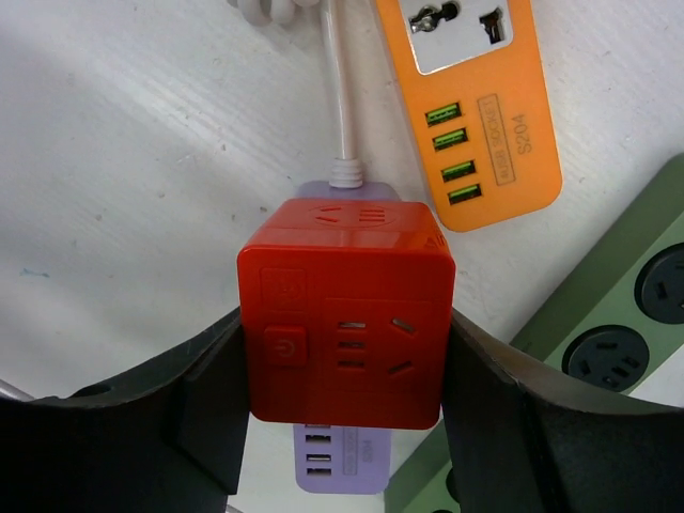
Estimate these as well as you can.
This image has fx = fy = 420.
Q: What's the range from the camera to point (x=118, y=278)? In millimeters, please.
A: Around 219 millimeters.
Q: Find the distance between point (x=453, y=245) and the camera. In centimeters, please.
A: Somewhere near 20.1 centimeters.
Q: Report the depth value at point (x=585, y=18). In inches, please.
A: Depth: 6.4 inches.
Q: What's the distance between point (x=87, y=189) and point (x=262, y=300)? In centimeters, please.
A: Approximately 14.2 centimeters.
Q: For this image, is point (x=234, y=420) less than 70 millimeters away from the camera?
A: No
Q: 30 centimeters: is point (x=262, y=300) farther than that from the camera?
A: No
